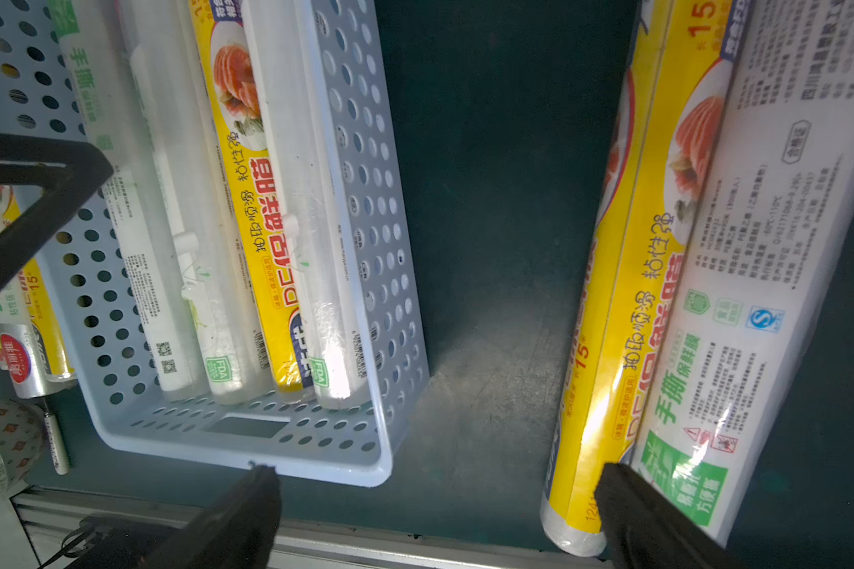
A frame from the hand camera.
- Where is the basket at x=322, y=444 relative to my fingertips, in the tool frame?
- 0.066 m left, 0.071 m down and 0.078 m forward
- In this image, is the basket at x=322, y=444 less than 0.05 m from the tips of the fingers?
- No
